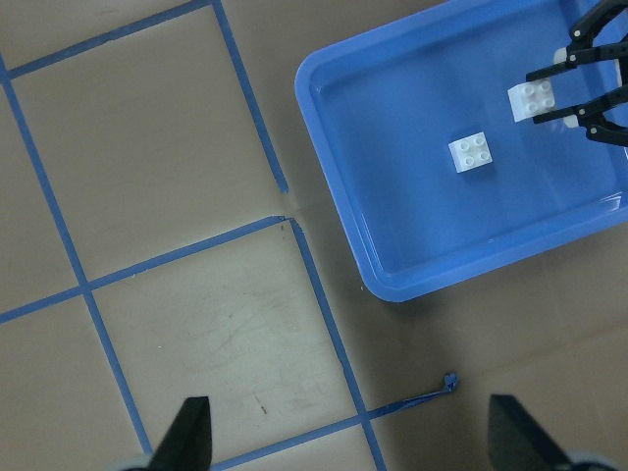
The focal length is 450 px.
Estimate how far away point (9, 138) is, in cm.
48.9
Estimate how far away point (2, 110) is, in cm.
48.7
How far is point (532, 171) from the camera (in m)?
0.48
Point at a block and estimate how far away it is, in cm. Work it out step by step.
Position in the image: (469, 151)
Endpoints: (452, 158), (487, 146)
Span in the image = sqrt((487 - 452)**2 + (158 - 146)**2) = 37 px
Actual span ~ 3.7 cm
Distance = focal length * actual span / span in the image = 450 * 3.7 / 37 = 45.0 cm
